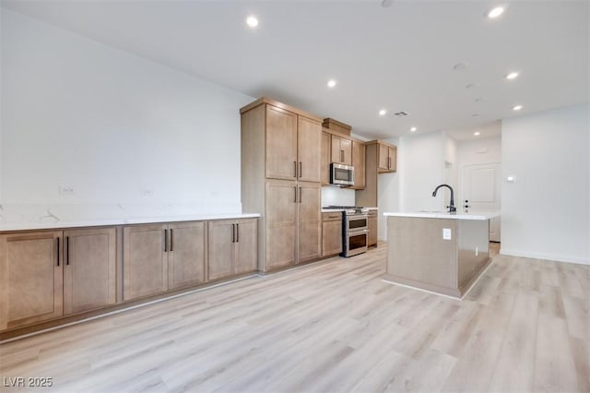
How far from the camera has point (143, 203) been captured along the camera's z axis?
2965mm

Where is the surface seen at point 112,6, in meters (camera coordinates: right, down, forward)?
(-1.61, -1.68, 2.21)

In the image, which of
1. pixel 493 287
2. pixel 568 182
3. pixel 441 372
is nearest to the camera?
pixel 441 372

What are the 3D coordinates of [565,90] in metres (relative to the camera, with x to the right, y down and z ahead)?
(4.16, -1.62, 3.84)

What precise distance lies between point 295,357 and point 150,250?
1.84 meters

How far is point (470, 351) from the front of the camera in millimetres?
1812

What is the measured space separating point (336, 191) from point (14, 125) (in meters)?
5.02

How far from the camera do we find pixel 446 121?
530cm

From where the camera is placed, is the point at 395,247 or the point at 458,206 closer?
the point at 395,247

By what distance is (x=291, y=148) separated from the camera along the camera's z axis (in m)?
3.88

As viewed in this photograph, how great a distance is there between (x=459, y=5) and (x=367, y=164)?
407 cm

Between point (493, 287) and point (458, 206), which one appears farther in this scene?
point (458, 206)

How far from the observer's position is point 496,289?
3.09 metres

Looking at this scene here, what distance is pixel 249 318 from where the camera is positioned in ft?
7.57

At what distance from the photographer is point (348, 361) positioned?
1.70m

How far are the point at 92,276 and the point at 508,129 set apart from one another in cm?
713

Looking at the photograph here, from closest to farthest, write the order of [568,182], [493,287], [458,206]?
[493,287], [568,182], [458,206]

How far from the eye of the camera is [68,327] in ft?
7.15

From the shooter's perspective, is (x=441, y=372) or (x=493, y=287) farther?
(x=493, y=287)

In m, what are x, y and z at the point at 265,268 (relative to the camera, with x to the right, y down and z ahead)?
(-0.41, 1.03, 3.54)

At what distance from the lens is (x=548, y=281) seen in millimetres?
3354

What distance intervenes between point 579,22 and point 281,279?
4.19m

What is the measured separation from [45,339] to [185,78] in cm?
309
